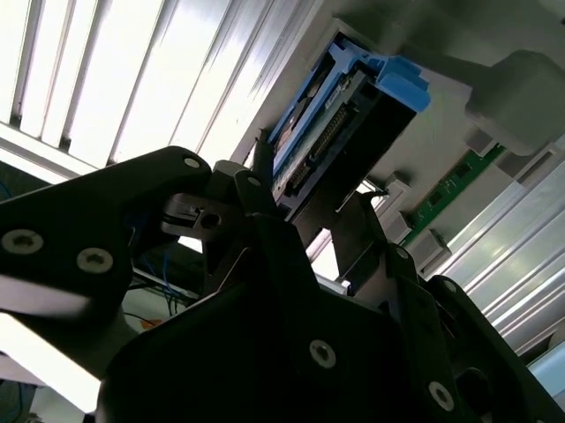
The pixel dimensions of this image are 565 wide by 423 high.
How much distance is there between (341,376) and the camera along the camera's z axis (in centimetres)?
6.1

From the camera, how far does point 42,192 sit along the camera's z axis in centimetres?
7.3

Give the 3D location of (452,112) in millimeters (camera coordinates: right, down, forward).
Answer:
(127, -72, 257)

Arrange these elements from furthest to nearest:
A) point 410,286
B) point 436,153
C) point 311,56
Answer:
point 436,153 > point 311,56 > point 410,286

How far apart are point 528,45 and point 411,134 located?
9.2cm

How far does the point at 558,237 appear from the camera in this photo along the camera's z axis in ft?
1.04

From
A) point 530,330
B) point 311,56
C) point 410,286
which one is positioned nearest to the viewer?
point 410,286

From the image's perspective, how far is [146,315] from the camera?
1366 mm

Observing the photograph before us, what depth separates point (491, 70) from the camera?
0.421 feet

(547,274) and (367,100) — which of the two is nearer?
(367,100)

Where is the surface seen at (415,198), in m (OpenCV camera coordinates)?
(0.113, -0.009, 0.294)

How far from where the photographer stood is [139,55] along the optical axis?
0.25 metres

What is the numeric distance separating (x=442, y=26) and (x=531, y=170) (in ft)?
0.41

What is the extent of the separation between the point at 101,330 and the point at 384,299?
71mm

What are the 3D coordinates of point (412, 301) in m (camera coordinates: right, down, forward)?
(0.034, 0.024, 0.090)

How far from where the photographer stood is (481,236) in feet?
1.04

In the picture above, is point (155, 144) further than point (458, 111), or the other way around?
point (155, 144)

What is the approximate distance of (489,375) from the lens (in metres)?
0.09

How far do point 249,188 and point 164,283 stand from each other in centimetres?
110.4

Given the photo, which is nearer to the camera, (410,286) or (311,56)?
(410,286)

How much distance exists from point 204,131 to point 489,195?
0.24 m

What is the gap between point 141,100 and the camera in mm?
267

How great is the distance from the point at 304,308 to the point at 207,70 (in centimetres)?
22.7
